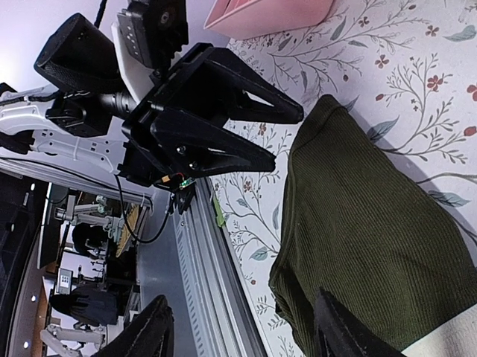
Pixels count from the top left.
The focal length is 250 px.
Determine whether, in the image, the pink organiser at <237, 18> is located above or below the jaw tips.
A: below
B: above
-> B
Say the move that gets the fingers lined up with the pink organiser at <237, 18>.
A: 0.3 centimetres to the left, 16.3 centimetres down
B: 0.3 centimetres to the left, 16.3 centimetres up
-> B
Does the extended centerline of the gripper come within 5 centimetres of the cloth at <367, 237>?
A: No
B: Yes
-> A
